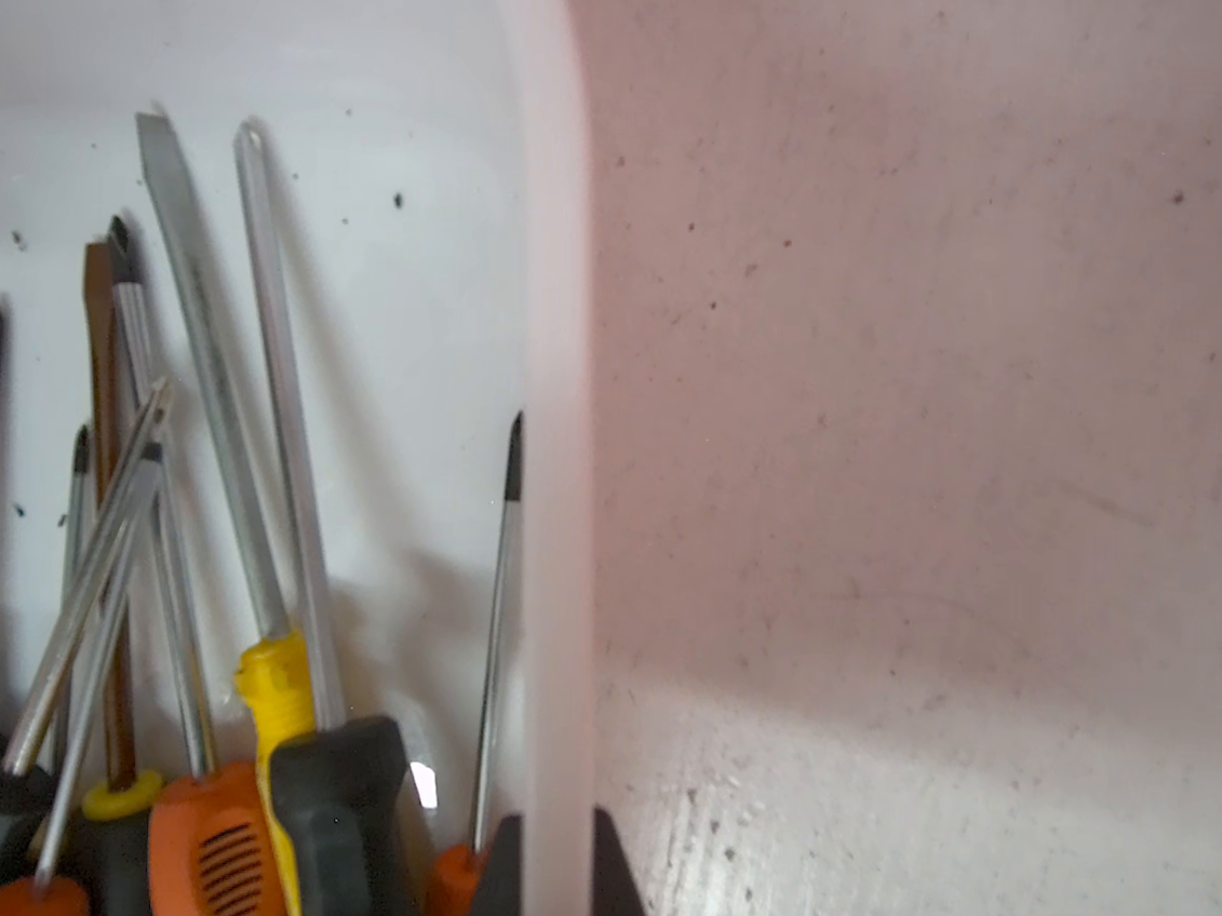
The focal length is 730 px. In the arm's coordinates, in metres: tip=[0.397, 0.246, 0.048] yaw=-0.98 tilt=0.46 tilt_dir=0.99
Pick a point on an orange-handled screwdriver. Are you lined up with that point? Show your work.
Orange-handled screwdriver: at (445, 893)
Where the gripper would land: (608, 734)
Offset right in the image ~ -0.027 m
Offset up in the image ~ -0.024 m
Image right, in the arm's axes = (cos(yaw), sin(yaw)) = (cos(-0.98), sin(-0.98)) = (0.557, -0.830)
Image up, in the arm's axes = (-sin(yaw), cos(yaw)) = (0.830, 0.557)
Move = offset right * image right + offset up * image up = -0.027 * (0.557, -0.830) + (-0.024) * (0.830, 0.557) = (-0.035, 0.009) m
Goal = tip + move = (0.397, 0.246) + (-0.035, 0.009) = (0.362, 0.255) m
Length of the move = sqrt((-0.035)**2 + 0.009**2) = 0.036 m
Lined up (within 0.02 m)? 0.036 >= 0.02, so no
